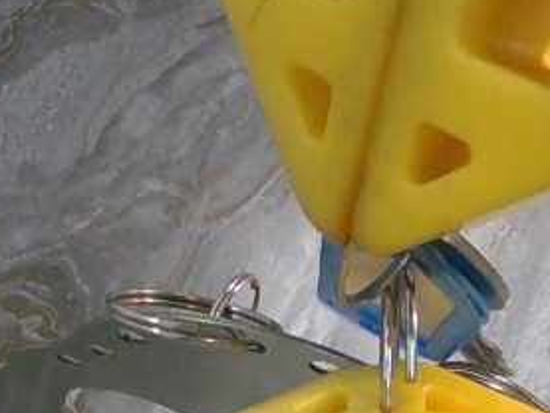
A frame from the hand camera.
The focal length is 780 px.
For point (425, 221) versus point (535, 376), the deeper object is point (535, 376).
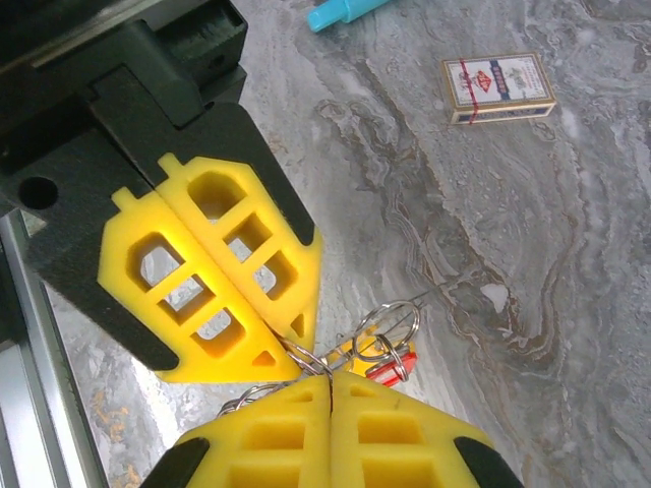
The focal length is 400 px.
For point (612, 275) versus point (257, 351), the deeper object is point (612, 275).
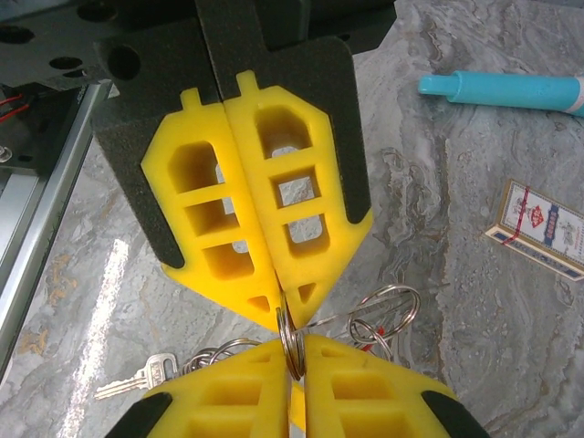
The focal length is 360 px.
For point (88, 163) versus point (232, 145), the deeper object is point (88, 163).
